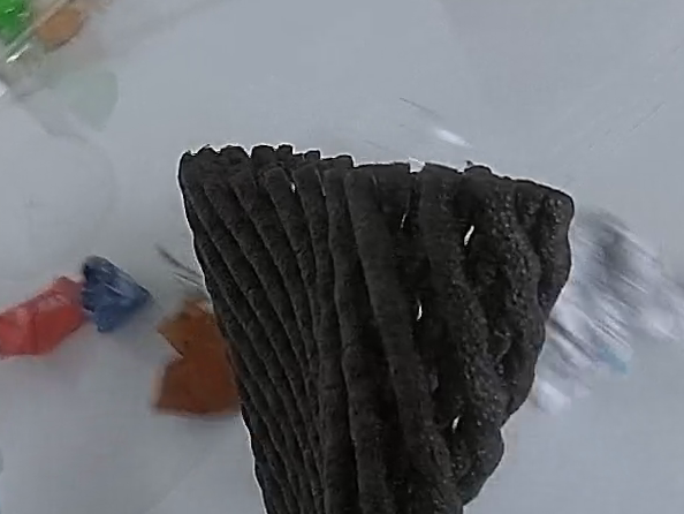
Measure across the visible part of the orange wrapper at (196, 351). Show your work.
Actual size ~ 5.5 cm
Endpoints: (196, 304), (196, 416)
Apparent size = 416 - 304 = 112 px
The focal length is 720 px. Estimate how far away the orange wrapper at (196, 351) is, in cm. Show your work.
Depth = focal length * actual size / apparent size = 720 * 5.5 / 112 = 35.4 cm
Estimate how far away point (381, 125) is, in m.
0.388
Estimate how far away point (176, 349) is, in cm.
33.5
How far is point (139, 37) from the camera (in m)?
0.638
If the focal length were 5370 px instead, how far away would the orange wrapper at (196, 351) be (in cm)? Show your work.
Depth = focal length * actual size / apparent size = 5370 * 5.5 / 112 = 263.7 cm
